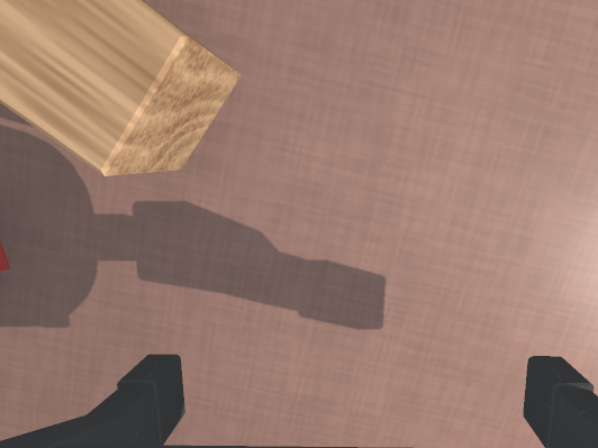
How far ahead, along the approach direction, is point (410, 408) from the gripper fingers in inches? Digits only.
1.6
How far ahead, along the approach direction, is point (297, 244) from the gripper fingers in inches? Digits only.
1.5
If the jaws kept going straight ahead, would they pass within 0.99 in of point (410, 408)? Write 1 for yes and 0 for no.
0
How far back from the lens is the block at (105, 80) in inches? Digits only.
3.8
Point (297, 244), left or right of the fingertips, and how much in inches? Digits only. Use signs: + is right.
-0.7
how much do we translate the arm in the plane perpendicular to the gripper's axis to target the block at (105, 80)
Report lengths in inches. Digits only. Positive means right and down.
(-2.1, -2.9)
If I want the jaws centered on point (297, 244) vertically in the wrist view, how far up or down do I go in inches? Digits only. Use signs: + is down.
-1.2
